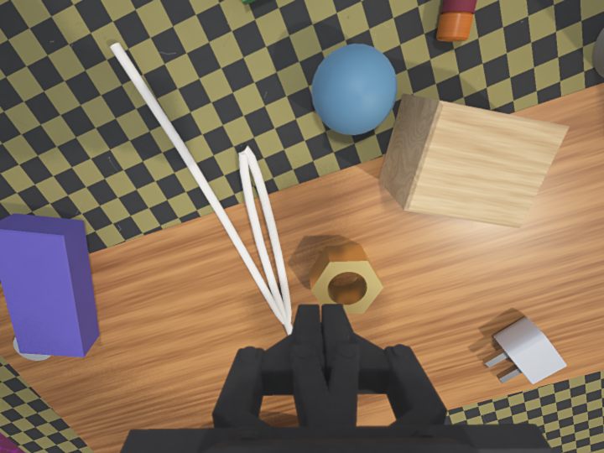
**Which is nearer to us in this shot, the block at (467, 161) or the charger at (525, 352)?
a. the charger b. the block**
b. the block

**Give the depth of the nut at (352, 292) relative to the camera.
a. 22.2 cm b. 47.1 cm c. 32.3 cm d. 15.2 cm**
a. 22.2 cm

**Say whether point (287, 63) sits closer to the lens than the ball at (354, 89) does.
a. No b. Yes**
a. No

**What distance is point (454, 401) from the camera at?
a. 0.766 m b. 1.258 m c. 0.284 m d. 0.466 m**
c. 0.284 m

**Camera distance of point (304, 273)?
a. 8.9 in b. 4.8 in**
a. 8.9 in

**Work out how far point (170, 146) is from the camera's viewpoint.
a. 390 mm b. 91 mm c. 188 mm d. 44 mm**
c. 188 mm

